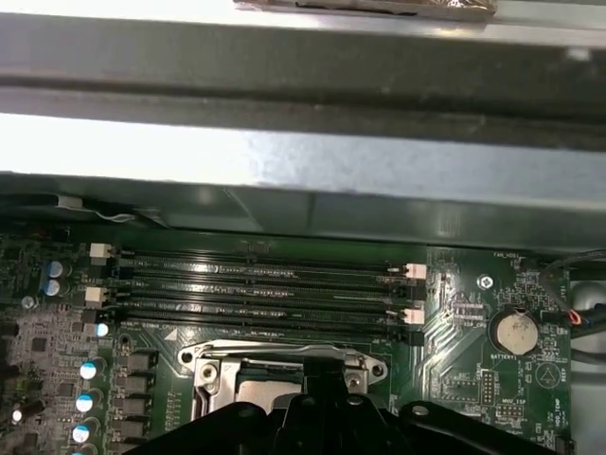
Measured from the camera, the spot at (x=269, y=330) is 7 inches away.
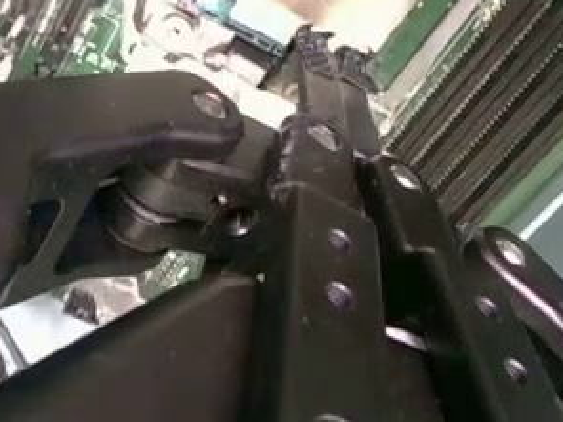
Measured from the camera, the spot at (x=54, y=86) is 4 inches away.
